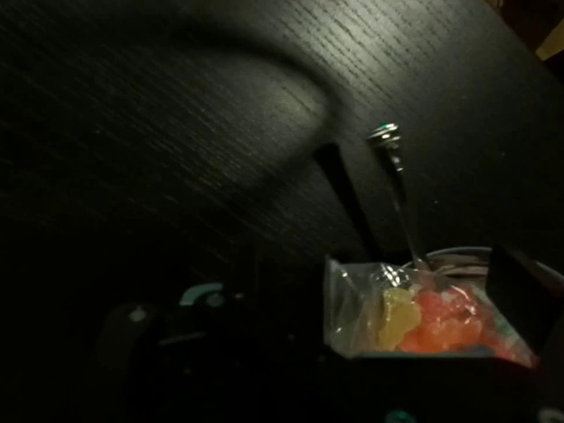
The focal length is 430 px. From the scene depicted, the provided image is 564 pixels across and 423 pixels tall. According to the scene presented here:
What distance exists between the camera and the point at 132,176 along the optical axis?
21.1 cm

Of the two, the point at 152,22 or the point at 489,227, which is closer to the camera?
the point at 152,22

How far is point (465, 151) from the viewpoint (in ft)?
0.81

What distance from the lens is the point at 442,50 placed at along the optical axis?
23.3 cm

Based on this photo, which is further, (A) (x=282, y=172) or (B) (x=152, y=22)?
(A) (x=282, y=172)

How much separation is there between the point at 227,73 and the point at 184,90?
23 mm

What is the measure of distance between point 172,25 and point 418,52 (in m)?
0.13

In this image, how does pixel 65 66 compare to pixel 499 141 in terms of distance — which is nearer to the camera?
pixel 65 66

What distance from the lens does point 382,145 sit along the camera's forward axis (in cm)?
23.5

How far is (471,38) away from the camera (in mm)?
236

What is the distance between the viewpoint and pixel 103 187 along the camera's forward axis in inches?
8.23

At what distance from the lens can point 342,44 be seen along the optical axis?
0.727 ft

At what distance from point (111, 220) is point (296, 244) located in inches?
3.75

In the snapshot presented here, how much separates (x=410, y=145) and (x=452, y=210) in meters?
0.05

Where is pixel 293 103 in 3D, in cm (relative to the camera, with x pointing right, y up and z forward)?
(0.6, 5.6, 22.2)

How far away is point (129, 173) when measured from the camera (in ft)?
0.69

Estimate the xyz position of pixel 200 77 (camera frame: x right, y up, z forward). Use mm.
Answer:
(-39, 65, 210)

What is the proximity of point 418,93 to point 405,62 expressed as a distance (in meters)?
0.02

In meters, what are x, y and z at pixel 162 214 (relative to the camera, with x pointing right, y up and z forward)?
(-0.060, -0.001, 0.217)

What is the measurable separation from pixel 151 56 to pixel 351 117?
0.10 m

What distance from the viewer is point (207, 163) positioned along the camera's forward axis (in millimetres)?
218
